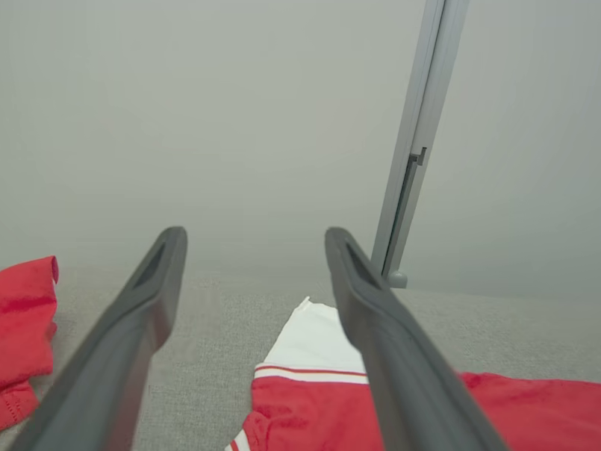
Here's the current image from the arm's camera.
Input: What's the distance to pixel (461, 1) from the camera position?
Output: 60.4 centimetres or so.
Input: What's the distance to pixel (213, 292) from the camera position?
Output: 41.7 centimetres or so.
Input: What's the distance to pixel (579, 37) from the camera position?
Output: 63.5 centimetres or so.
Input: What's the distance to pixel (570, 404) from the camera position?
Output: 31.7 centimetres or so.
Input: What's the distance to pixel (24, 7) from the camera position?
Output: 54.4 centimetres or so.
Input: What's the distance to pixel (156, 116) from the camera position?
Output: 63.1 centimetres or so.
